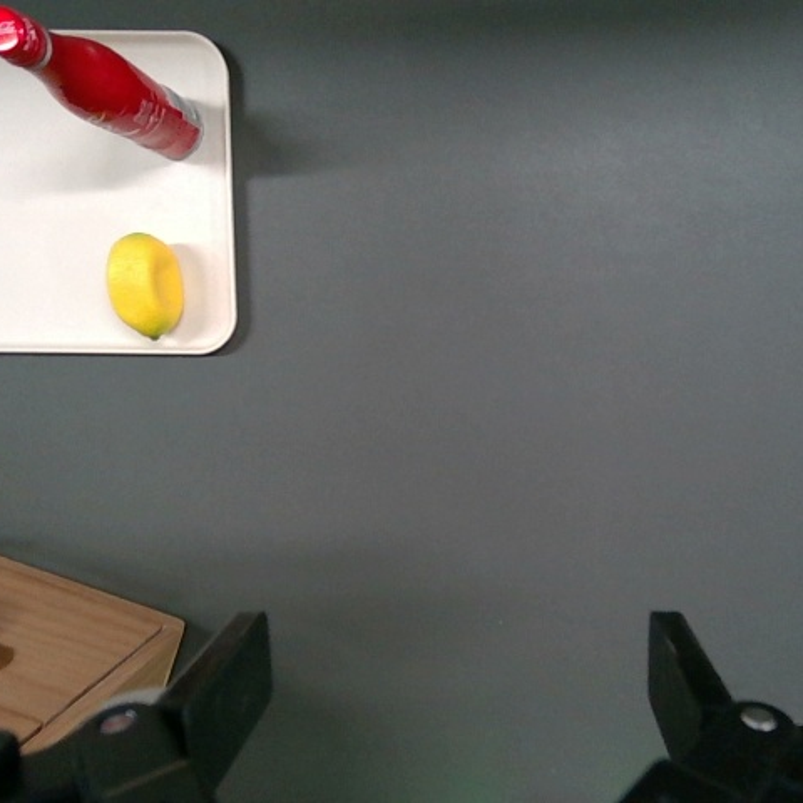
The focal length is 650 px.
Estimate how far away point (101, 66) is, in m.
0.408
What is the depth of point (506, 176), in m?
0.546
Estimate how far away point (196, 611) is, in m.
0.592
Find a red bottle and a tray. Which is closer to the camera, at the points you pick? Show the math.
Red bottle: at (96, 84), depth ≈ 40.9 cm
Tray: at (47, 184), depth ≈ 54.7 cm
Compare the depths: 40.9 < 54.7
Closer: red bottle
